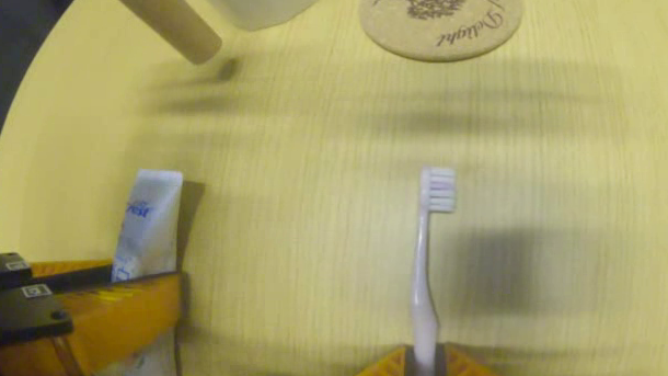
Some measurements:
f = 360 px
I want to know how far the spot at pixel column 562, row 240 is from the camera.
I'd estimate 0.124 metres.

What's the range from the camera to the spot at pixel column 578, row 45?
Somewhere near 0.140 metres.

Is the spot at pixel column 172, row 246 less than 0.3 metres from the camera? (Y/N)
Y.

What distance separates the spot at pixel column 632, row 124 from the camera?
0.122 metres, roughly.

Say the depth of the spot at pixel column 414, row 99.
Its depth is about 0.161 metres.

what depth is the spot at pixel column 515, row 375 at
I'd say 0.118 metres.

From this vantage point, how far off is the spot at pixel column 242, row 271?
Estimated at 0.170 metres.

